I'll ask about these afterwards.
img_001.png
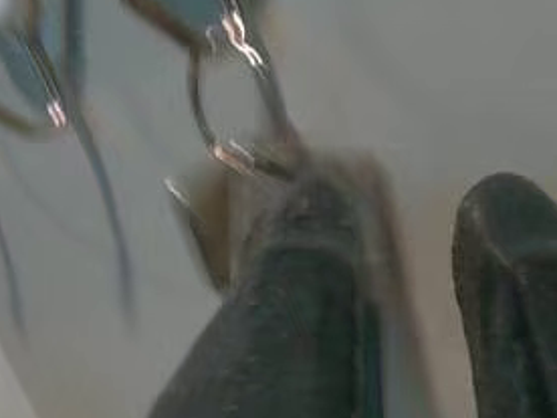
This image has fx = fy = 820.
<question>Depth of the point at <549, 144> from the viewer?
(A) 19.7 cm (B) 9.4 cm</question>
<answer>(B)</answer>
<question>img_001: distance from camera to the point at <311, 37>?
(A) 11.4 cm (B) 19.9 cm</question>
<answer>(A)</answer>
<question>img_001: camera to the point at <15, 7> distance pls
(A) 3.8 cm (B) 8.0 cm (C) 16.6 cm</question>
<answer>(C)</answer>
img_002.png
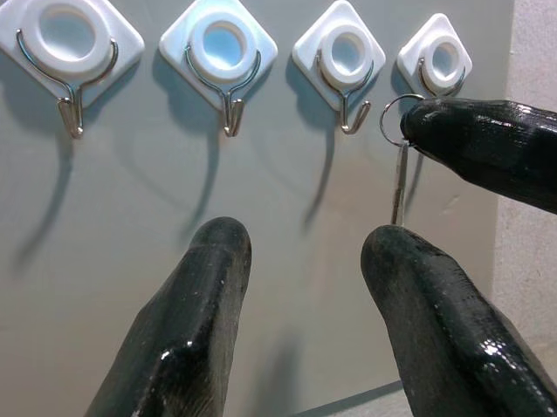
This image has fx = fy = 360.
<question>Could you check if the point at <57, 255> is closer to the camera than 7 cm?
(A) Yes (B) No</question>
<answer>(B)</answer>
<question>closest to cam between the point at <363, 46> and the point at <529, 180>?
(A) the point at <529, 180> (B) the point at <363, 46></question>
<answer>(A)</answer>
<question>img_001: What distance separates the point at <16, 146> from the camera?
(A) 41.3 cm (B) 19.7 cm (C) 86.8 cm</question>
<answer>(B)</answer>
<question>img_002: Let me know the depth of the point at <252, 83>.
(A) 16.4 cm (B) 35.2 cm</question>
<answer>(A)</answer>
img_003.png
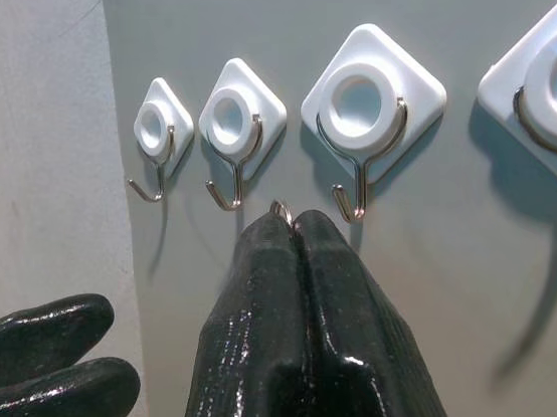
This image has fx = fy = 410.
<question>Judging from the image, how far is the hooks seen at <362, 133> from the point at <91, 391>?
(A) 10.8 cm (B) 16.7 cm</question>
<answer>(A)</answer>
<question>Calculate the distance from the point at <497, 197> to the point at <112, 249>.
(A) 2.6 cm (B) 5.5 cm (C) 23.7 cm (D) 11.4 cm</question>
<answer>(C)</answer>
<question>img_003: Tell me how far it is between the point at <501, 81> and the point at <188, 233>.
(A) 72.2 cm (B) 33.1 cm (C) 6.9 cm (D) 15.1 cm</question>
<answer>(D)</answer>
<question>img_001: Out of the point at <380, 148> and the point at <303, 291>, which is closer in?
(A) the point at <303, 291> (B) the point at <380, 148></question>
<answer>(A)</answer>
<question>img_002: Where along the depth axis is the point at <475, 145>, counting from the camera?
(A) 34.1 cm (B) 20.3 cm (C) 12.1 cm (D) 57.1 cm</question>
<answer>(C)</answer>
